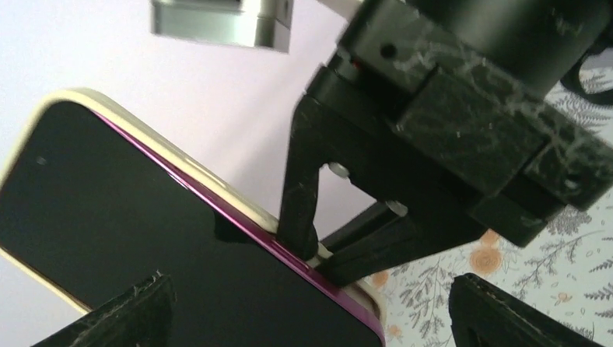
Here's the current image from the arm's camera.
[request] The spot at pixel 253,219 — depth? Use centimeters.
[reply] roughly 12.6 centimeters
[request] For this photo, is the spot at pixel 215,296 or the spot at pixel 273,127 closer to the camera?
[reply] the spot at pixel 215,296
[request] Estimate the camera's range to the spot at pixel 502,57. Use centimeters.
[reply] roughly 8.1 centimeters
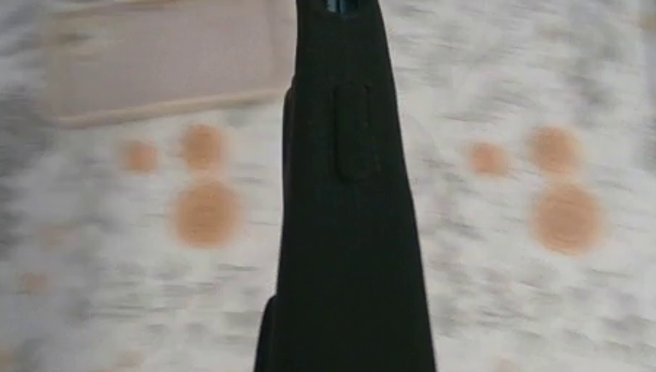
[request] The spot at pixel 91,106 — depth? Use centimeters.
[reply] roughly 38.4 centimeters
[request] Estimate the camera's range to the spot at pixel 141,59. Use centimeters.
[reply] roughly 39.0 centimeters
